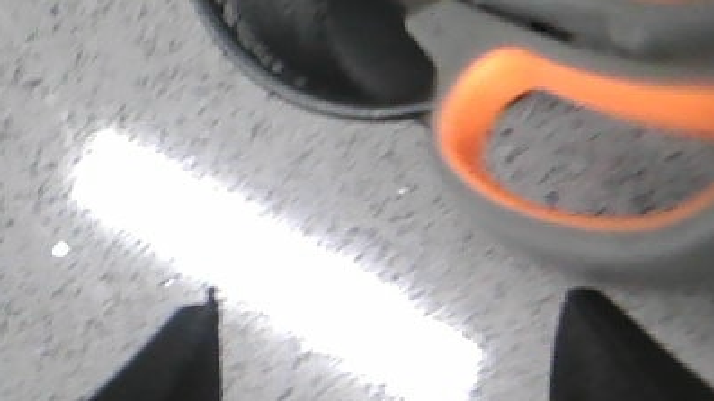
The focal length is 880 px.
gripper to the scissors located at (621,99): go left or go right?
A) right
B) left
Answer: A)
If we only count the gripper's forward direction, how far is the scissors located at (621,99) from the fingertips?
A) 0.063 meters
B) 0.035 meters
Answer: A)
